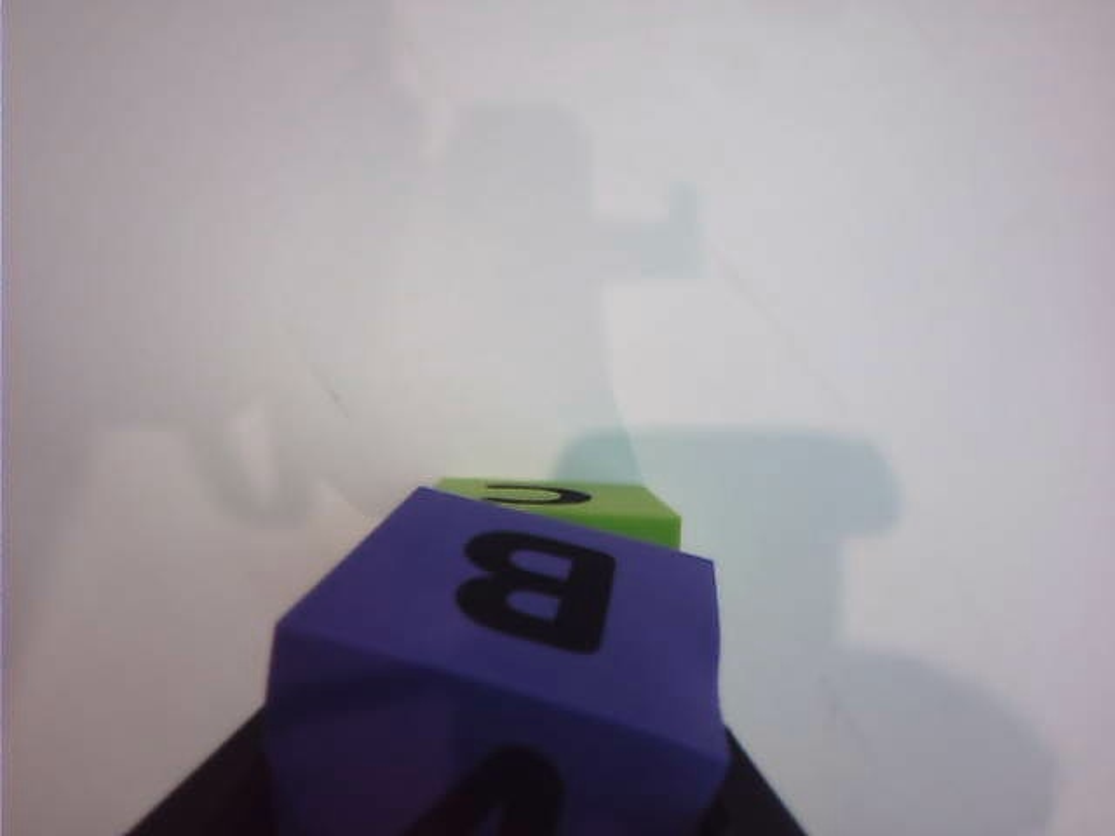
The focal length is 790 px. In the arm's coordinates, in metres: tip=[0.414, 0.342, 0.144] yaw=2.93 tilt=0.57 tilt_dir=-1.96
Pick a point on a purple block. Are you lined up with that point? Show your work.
Purple block: at (500, 669)
Where the gripper would land: (493, 723)
Gap right in the image: about 0.001 m
Gap up in the image: about 0.010 m
Image right, in the arm's axes = (cos(yaw), sin(yaw)) = (cos(2.93), sin(2.93)) = (-0.978, 0.210)
Image up, in the arm's axes = (-sin(yaw), cos(yaw)) = (-0.210, -0.978)
Move = gap right * image right + gap up * image up = 0.001 * (-0.978, 0.210) + 0.010 * (-0.210, -0.978) = (-0.003, -0.010) m
Target = tip + move = (0.414, 0.342) + (-0.003, -0.010) = (0.411, 0.332) m
Distance to move = sqrt((-0.003)^2 + (-0.010)^2) = 0.010 m
Lined up (within 0.02 m)? 0.010 < 0.02, so yes
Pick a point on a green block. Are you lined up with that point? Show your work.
Green block: at (621, 509)
Where the gripper would land: (493, 723)
Gap right in the image: about 0.026 m
Gap up in the image: about 0.019 m
Image right, in the arm's axes = (cos(yaw), sin(yaw)) = (cos(2.93), sin(2.93)) = (-0.978, 0.210)
Image up, in the arm's axes = (-sin(yaw), cos(yaw)) = (-0.210, -0.978)
Move = gap right * image right + gap up * image up = 0.026 * (-0.978, 0.210) + 0.019 * (-0.210, -0.978) = (-0.029, -0.013) m
Target = tip + move = (0.414, 0.342) + (-0.029, -0.013) = (0.385, 0.329) m
Distance to move = sqrt((-0.029)^2 + (-0.013)^2) = 0.032 m
Lined up (within 0.02 m)? 0.032 >= 0.02, so no
